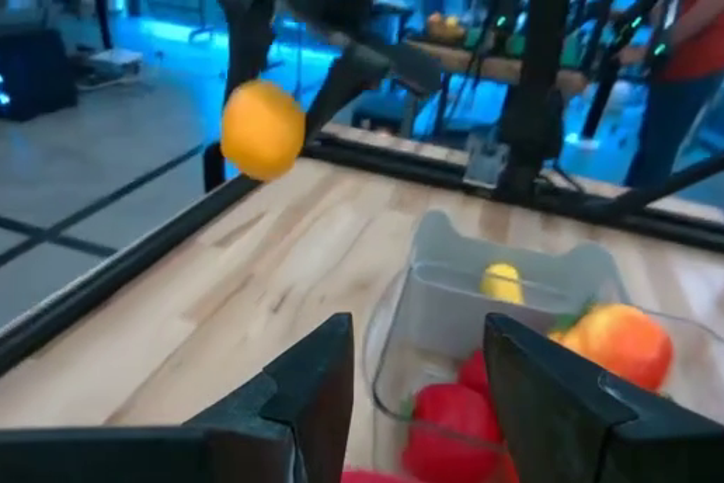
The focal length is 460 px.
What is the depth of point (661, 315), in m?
0.508
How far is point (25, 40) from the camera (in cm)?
273.1
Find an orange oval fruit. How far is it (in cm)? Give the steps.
Position in the image: (263, 120)
Endpoints: (241, 171), (281, 90)
Size in pixels = √((281 − 241)² + (171 − 90)²) = 90 px
Real size ≈ 5.7 cm
Distance from the camera = focal length × real size / size in pixels = 460 × 5.7 / 90 = 29.1 cm
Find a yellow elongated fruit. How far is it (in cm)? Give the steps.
Position in the image: (495, 278)
Endpoints: (482, 276), (520, 286)
Size in pixels = √((520 − 482)² + (286 − 276)²) = 39 px
Real size ≈ 3.9 cm
Distance from the camera = focal length × real size / size in pixels = 460 × 3.9 / 39 = 46.0 cm
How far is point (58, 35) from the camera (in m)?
2.900
